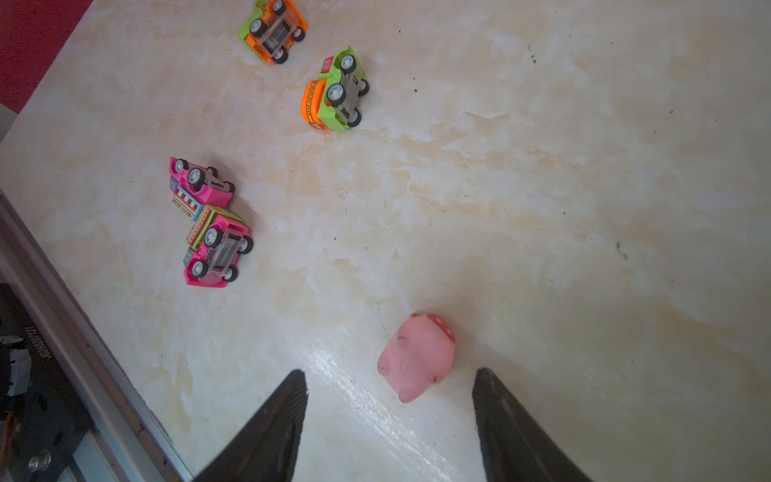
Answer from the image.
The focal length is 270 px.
> Suppose the image is mirrored top-to-bottom; is the soft pink plastic pig then positioned higher in it than the pink truck seen at (196, 188)?
yes
> Does the soft pink plastic pig fail to be farther from the lens than the pink truck seen at (196, 188)?
yes
> Claim one: the pink truck seen at (196, 188) sits left of the soft pink plastic pig. Claim two: the pink truck seen at (196, 188) sits right of the soft pink plastic pig. Which claim is true, the second claim or the first claim?
the first claim
> If a pointer moved straight across the picture from left to right, would it pass the soft pink plastic pig before the orange truck seen at (274, 27)?
no
> In a depth map where nearer surfaces are rendered brighter, which of the pink truck seen at (196, 188) or the soft pink plastic pig would appear brighter?
the soft pink plastic pig
> With sorted(objs, key=lambda o: -o.x), would the pink truck seen at (196, 188) appear before or after a detection at the image's centre column?
after
